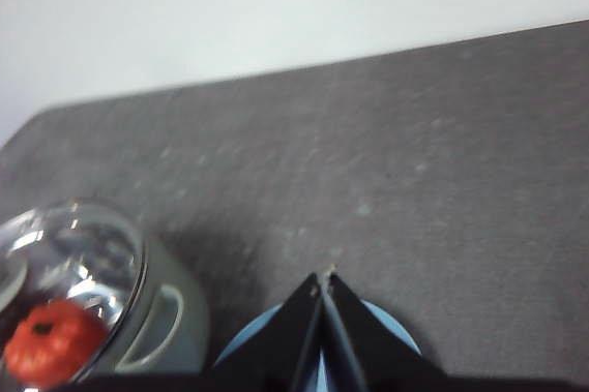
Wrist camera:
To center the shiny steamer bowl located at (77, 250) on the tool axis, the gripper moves 24.5 cm left and 14.9 cm down.
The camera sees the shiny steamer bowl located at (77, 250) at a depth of 46.9 cm.
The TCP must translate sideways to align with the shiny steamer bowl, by 24.5 cm left.
